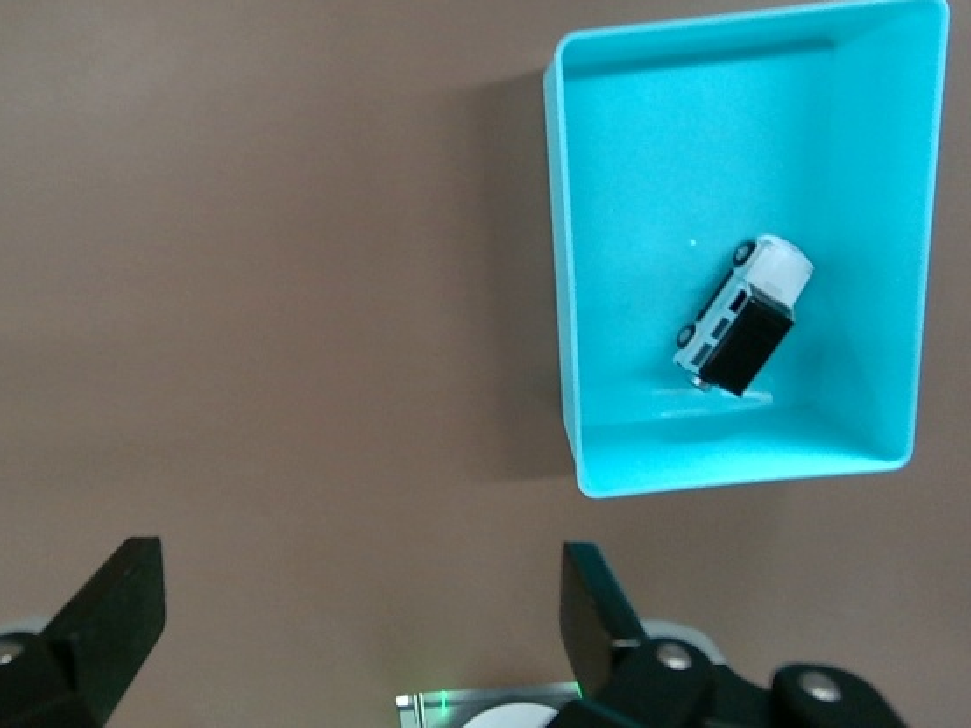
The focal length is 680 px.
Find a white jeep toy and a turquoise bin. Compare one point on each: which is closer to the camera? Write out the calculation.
White jeep toy: at (745, 318), depth ≈ 51.0 cm
Turquoise bin: at (563, 237), depth ≈ 46.3 cm
Depths: 46.3 < 51.0
Answer: turquoise bin
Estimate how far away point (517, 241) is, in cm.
54.7
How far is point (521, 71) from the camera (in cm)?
51.4
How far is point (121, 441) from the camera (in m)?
0.593
